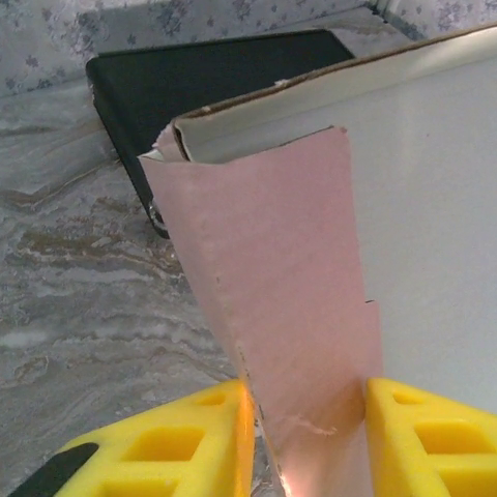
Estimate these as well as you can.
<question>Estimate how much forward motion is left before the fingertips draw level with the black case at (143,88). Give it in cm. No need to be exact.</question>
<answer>33cm</answer>
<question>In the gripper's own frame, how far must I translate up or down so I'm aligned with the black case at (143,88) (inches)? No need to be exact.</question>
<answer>2in up</answer>
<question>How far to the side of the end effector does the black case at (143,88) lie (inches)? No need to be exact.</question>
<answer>6in to the left</answer>
